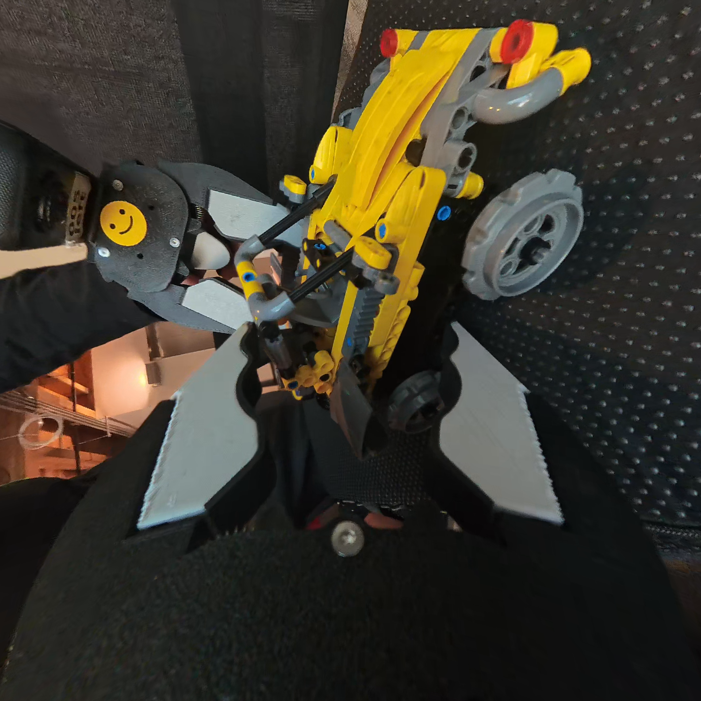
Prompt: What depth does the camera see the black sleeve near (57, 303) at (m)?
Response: Approx. 0.282 m.

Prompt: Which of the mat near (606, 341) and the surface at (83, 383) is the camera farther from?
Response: The surface at (83, 383).

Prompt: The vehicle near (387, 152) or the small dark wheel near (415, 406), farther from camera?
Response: The small dark wheel.

